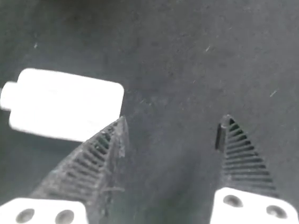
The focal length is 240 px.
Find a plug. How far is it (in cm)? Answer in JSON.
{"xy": [63, 105], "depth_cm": 12.6}
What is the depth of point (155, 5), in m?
0.146
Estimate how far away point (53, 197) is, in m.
0.081
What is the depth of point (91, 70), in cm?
13.6
